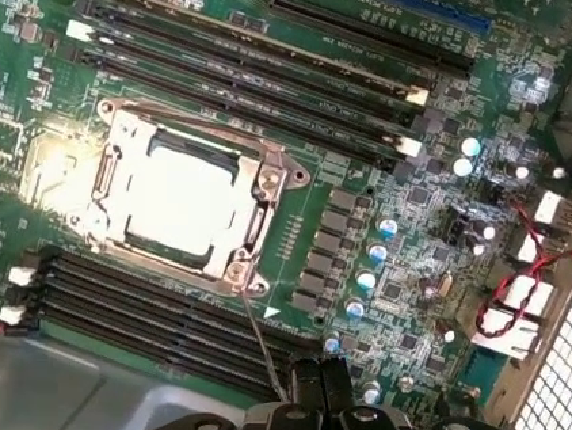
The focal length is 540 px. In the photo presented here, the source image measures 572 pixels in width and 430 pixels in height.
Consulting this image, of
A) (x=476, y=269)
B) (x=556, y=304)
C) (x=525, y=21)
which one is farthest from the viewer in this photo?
(x=476, y=269)

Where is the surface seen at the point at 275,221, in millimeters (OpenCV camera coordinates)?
(-5, 3, 249)

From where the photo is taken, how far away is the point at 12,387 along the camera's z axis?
0.741ft

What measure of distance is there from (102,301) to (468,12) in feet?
0.692

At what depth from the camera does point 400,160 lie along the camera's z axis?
236mm

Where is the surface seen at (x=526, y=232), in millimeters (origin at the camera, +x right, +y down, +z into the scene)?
(103, 8, 230)

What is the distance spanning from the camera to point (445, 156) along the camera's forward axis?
0.784ft

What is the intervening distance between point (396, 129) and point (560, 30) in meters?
0.073

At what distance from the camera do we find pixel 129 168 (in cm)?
24.3

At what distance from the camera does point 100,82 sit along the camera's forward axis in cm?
24.3

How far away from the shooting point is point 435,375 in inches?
10.19

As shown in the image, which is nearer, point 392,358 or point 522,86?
point 522,86

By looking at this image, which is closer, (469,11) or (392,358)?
(469,11)

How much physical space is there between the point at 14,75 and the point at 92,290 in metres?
0.109

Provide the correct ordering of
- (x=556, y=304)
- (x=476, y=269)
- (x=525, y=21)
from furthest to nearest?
(x=476, y=269) → (x=556, y=304) → (x=525, y=21)

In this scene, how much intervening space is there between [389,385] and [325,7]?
179 millimetres

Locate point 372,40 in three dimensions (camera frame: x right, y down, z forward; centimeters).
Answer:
(3.6, -7.3, 22.3)

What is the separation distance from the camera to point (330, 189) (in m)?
0.245

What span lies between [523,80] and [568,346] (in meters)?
0.112

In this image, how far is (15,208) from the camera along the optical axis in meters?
0.257

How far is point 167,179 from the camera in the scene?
0.794 feet

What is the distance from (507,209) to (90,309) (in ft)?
0.662

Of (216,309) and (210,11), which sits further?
(216,309)
